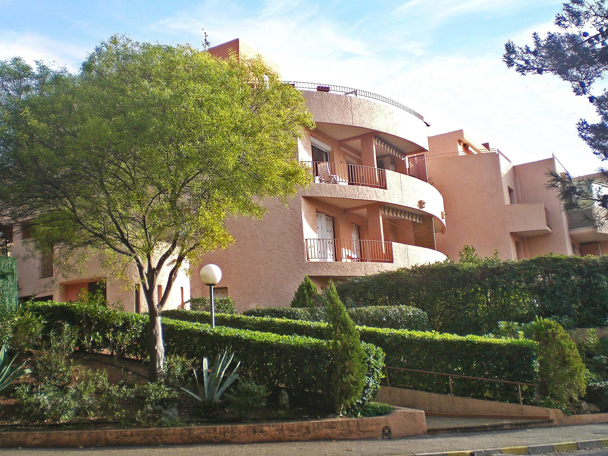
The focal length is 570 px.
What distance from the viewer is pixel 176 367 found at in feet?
34.4

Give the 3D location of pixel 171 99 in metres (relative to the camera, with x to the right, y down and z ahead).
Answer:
(-2.31, -2.24, 10.01)

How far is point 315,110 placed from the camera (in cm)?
2186

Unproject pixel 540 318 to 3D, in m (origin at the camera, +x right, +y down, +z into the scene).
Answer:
(5.65, 2.16, 13.76)

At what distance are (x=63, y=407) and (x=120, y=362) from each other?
12.5 ft

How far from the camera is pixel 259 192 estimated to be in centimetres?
1141

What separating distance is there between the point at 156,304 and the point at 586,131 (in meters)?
9.44

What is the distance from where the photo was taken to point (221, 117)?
34.0ft

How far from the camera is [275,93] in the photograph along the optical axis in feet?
40.2

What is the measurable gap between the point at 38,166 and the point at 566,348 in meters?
10.8

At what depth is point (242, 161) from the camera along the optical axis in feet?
35.5

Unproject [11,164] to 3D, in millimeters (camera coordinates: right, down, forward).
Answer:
(-5420, -1173, 10633)

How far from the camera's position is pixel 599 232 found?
29.0 metres

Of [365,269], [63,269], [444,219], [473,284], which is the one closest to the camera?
[63,269]

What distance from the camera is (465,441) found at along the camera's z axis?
9180 mm

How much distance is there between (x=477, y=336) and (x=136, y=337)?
7.76m

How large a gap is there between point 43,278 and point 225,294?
297 inches

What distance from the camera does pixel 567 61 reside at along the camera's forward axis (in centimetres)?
1195

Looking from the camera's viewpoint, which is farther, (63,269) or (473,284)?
(473,284)

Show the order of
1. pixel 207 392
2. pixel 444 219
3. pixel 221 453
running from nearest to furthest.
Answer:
1. pixel 221 453
2. pixel 207 392
3. pixel 444 219

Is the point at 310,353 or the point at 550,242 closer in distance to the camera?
the point at 310,353

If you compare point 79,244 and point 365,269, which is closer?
point 79,244

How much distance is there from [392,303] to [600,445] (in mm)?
9664
